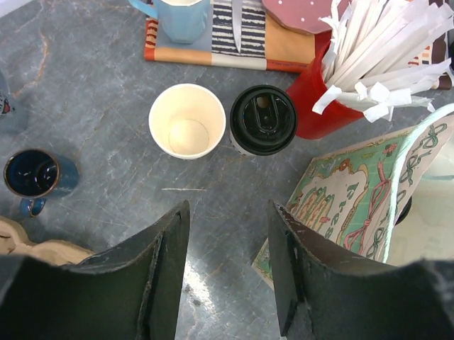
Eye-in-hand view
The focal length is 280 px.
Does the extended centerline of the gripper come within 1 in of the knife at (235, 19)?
No
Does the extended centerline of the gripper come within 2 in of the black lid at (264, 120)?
No
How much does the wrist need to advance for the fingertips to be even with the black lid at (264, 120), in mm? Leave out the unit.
188
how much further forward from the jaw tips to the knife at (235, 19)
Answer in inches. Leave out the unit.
16.8
